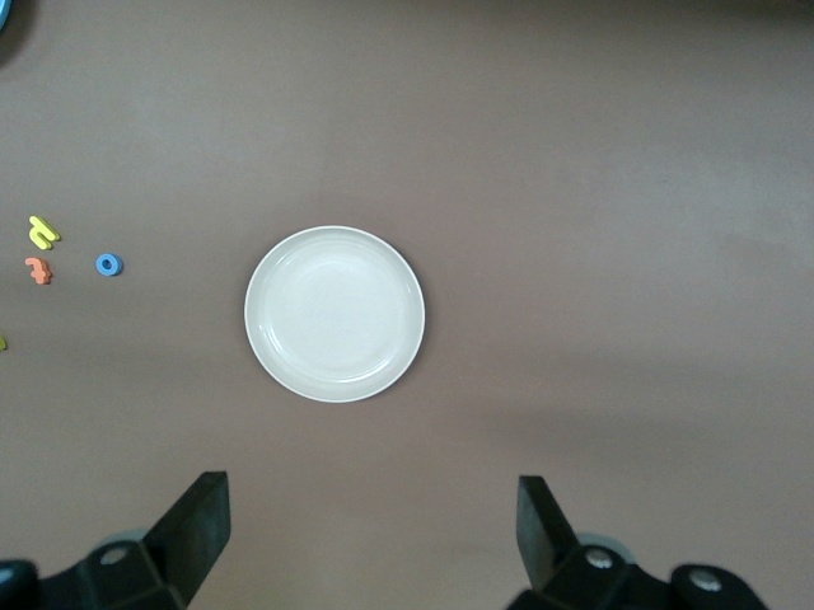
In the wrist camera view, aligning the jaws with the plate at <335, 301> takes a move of 2.8 inches left and 0.8 inches up.
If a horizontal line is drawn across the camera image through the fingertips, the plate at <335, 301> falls above it.
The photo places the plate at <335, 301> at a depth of 21.9 inches.
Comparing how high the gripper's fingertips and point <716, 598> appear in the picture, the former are higher.
